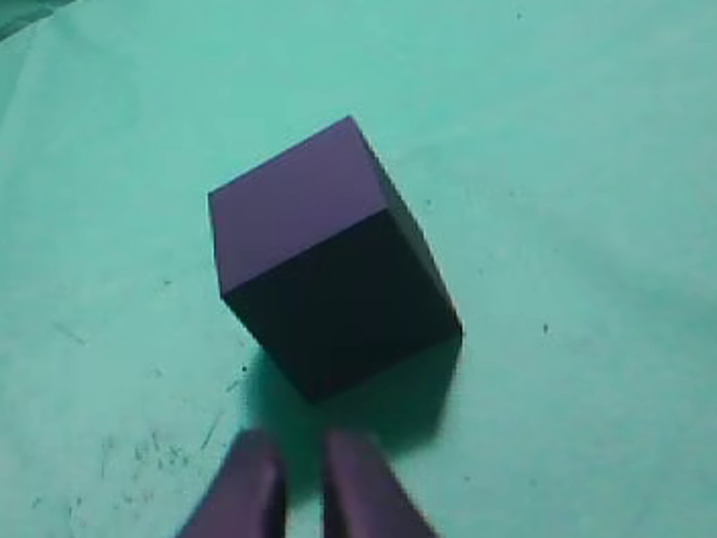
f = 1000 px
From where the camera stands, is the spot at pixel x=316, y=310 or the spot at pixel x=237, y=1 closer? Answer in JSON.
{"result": "spot at pixel x=316, y=310"}
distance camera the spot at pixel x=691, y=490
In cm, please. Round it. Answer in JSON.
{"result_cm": 24}
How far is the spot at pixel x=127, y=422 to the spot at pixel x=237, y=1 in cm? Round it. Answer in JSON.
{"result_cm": 29}
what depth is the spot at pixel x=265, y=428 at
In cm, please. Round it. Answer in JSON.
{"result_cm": 31}
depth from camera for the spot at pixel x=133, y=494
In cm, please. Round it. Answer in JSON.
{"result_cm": 32}
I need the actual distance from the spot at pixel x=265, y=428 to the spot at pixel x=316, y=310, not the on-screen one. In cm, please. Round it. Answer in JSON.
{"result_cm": 5}
